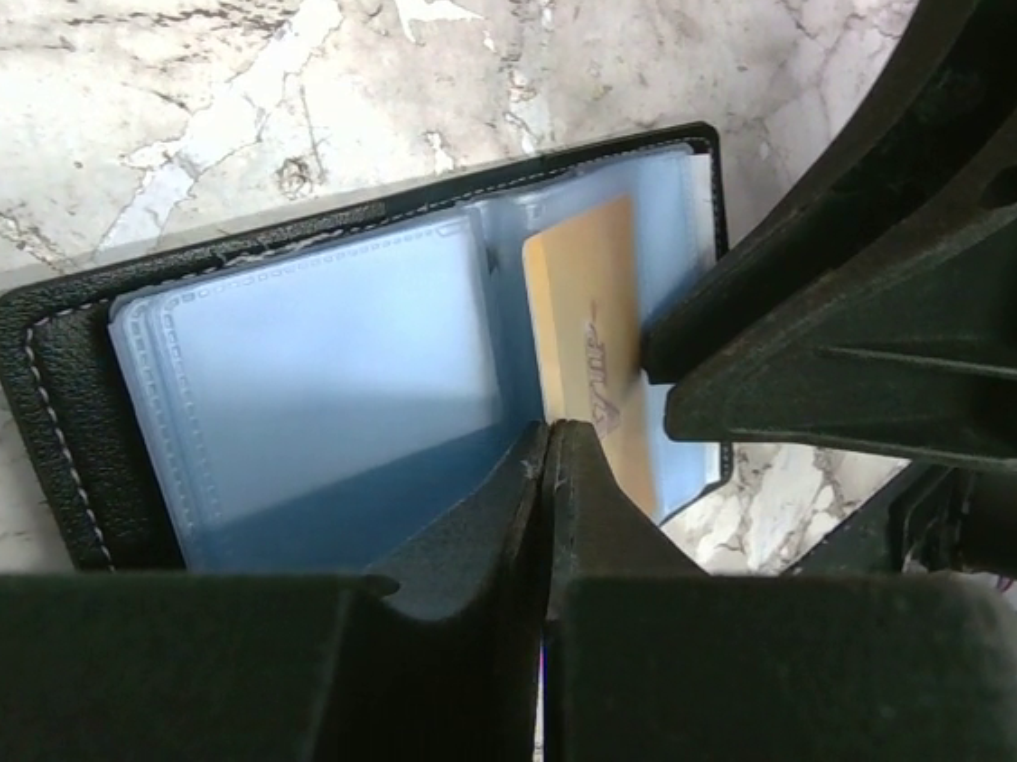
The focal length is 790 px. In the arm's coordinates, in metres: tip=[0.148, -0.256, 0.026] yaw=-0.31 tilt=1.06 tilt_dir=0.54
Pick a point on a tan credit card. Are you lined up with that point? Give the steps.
Tan credit card: at (580, 255)
Where the gripper would land if it went straight down: (503, 423)
Offset right in the image ≈ 0.023 m
Offset up in the image ≈ 0.033 m
Image right, in the arm's axes = (cos(yaw), sin(yaw)) = (cos(-0.31), sin(-0.31)) = (0.952, -0.305)
Image up, in the arm's axes = (-sin(yaw), cos(yaw)) = (0.305, 0.952)
Move = offset right × image right + offset up × image up = 0.023 × (0.952, -0.305) + 0.033 × (0.305, 0.952) = (0.032, 0.024) m
Goal = tip + move = (0.148, -0.256) + (0.032, 0.024) = (0.180, -0.232) m
Distance to move = √(0.032² + 0.024²) = 0.040 m
Lined up (within 0.02 m)? 0.040 ≥ 0.02, so no
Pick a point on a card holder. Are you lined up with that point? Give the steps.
Card holder: at (58, 320)
Where the gripper would land if it went straight down: (503, 423)
Offset right in the image ≈ -0.075 m
Offset up in the image ≈ 0.028 m
Image right, in the arm's axes = (cos(yaw), sin(yaw)) = (cos(-0.31), sin(-0.31)) = (0.952, -0.305)
Image up, in the arm's axes = (-sin(yaw), cos(yaw)) = (0.305, 0.952)
Move = offset right × image right + offset up × image up = -0.075 × (0.952, -0.305) + 0.028 × (0.305, 0.952) = (-0.063, 0.050) m
Goal = tip + move = (0.148, -0.256) + (-0.063, 0.050) = (0.085, -0.206) m
Distance to move = √((-0.063)² + 0.050²) = 0.080 m
Lined up (within 0.02 m)? 0.080 ≥ 0.02, so no
